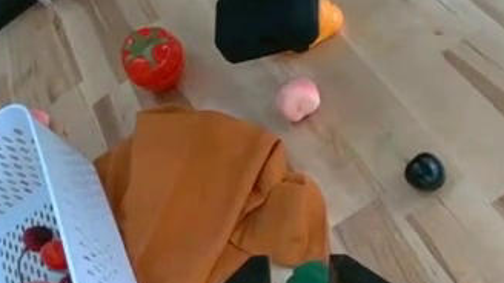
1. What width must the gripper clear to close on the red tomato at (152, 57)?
53mm
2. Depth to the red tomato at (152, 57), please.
420mm
